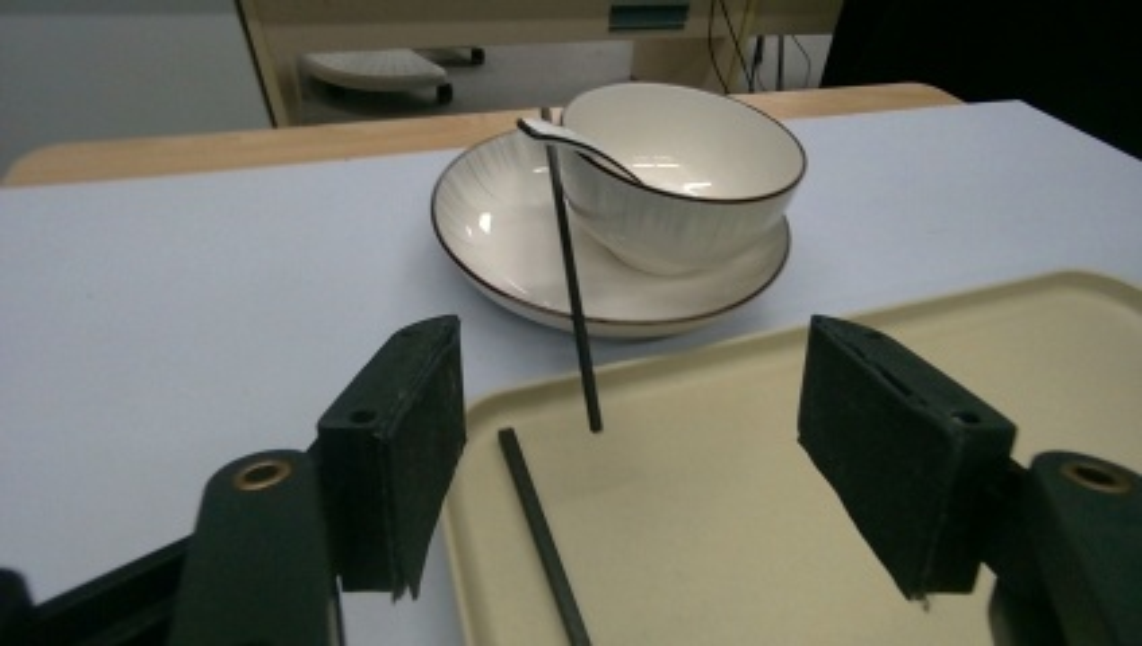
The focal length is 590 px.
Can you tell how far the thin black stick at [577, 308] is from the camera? Approx. 23.1 centimetres
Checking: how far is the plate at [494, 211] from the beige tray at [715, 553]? Approx. 20.8 centimetres
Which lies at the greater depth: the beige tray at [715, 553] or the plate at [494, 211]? The plate
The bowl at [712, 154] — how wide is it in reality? Approx. 10.8 centimetres
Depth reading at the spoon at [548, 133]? Approx. 22.3 centimetres
